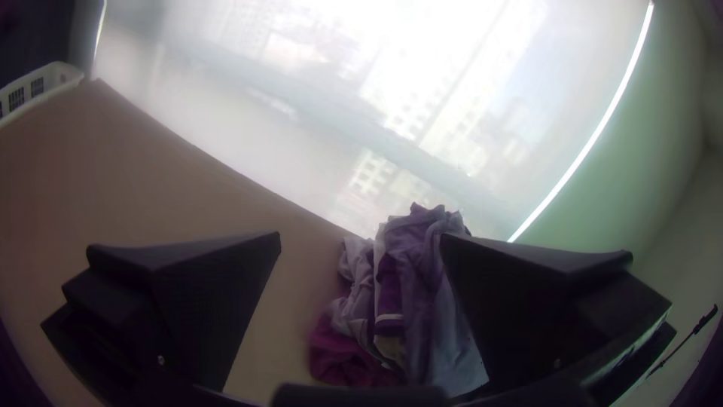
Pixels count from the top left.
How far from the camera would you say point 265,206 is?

54.1 centimeters

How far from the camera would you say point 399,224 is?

42.7 centimeters

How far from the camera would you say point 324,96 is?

60.7 centimeters

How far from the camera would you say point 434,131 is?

61.6 centimeters

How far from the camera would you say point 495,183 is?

65.5 centimeters

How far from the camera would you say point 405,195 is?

70.3 centimeters

